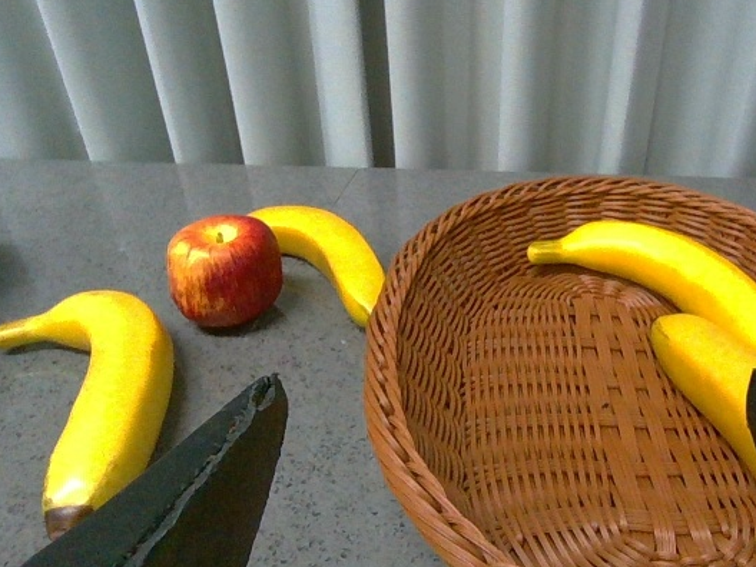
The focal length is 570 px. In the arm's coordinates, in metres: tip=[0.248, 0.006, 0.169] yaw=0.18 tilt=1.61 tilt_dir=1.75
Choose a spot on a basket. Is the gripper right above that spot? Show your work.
Basket: at (540, 448)
Where the gripper would land: below the image
Error right in the image: about 0.029 m
Error up in the image: about 0.124 m
Image right, in the arm's axes = (cos(yaw), sin(yaw)) = (cos(0.18), sin(0.18)) = (0.984, 0.179)
Image up, in the arm's axes = (-sin(yaw), cos(yaw)) = (-0.179, 0.984)
Move = error right * image right + error up * image up = 0.029 * (0.984, 0.179) + 0.124 * (-0.179, 0.984) = (0.006, 0.127) m
Target = tip + move = (0.248, 0.006) + (0.006, 0.127) = (0.254, 0.133) m
Distance to move = sqrt(0.006^2 + 0.127^2) = 0.127 m
Lined up (within 0.02 m)? 0.127 >= 0.02, so no
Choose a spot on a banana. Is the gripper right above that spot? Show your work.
Banana: at (311, 234)
Where the gripper would land: below the image
Error right in the image: about -0.119 m
Error up in the image: about 0.303 m
Image right, in the arm's axes = (cos(yaw), sin(yaw)) = (cos(0.18), sin(0.18)) = (0.984, 0.179)
Image up, in the arm's axes = (-sin(yaw), cos(yaw)) = (-0.179, 0.984)
Move = error right * image right + error up * image up = -0.119 * (0.984, 0.179) + 0.303 * (-0.179, 0.984) = (-0.171, 0.277) m
Target = tip + move = (0.248, 0.006) + (-0.171, 0.277) = (0.077, 0.283) m
Distance to move = sqrt((-0.171)^2 + 0.277^2) = 0.326 m
Lined up (within 0.02 m)? 0.326 >= 0.02, so no
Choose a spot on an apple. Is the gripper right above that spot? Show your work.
Apple: at (225, 272)
Where the gripper would land: below the image
Error right in the image: about -0.153 m
Error up in the image: about 0.227 m
Image right, in the arm's axes = (cos(yaw), sin(yaw)) = (cos(0.18), sin(0.18)) = (0.984, 0.179)
Image up, in the arm's axes = (-sin(yaw), cos(yaw)) = (-0.179, 0.984)
Move = error right * image right + error up * image up = -0.153 * (0.984, 0.179) + 0.227 * (-0.179, 0.984) = (-0.191, 0.196) m
Target = tip + move = (0.248, 0.006) + (-0.191, 0.196) = (0.057, 0.202) m
Distance to move = sqrt((-0.191)^2 + 0.196^2) = 0.274 m
Lined up (within 0.02 m)? 0.274 >= 0.02, so no
